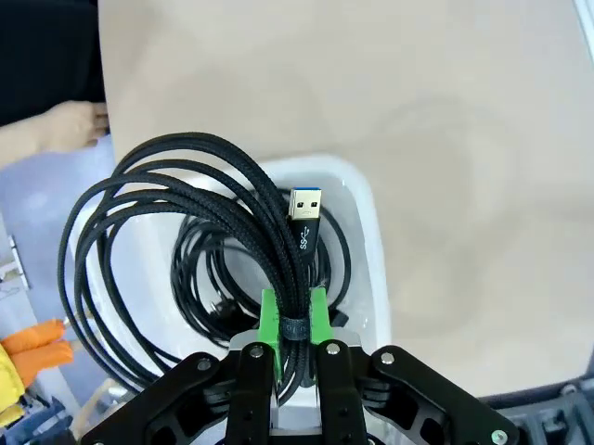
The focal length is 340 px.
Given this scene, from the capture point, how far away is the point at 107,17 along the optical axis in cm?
37.1

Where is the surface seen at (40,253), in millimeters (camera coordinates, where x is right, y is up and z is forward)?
(-1971, -196, 2061)

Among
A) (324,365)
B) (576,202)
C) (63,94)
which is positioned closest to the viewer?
(324,365)

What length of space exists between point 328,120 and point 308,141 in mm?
29

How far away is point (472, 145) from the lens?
28.4 cm

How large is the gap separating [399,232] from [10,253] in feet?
10.93

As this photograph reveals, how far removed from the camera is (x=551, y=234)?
27.5 centimetres

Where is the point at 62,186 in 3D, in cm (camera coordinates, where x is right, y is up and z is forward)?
(-148.4, 26.3, 177.1)

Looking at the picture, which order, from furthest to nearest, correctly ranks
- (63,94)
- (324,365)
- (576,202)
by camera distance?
1. (63,94)
2. (576,202)
3. (324,365)

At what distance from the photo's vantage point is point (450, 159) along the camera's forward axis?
29.5 centimetres

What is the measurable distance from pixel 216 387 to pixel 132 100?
0.41 m

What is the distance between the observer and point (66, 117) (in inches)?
17.43

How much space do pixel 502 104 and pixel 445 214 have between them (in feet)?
0.41

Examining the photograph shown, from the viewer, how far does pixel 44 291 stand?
2.18 metres

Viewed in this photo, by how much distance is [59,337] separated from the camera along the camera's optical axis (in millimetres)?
1617

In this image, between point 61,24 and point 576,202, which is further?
point 61,24

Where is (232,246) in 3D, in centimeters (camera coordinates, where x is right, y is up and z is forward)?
(-7.1, -2.0, 36.9)

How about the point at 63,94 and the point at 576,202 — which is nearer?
the point at 576,202

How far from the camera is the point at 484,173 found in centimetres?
28.7

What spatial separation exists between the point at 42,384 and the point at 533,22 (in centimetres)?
439.5

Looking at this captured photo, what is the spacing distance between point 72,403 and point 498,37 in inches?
151.55

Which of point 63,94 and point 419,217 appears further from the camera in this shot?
point 63,94

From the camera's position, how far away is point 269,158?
351mm
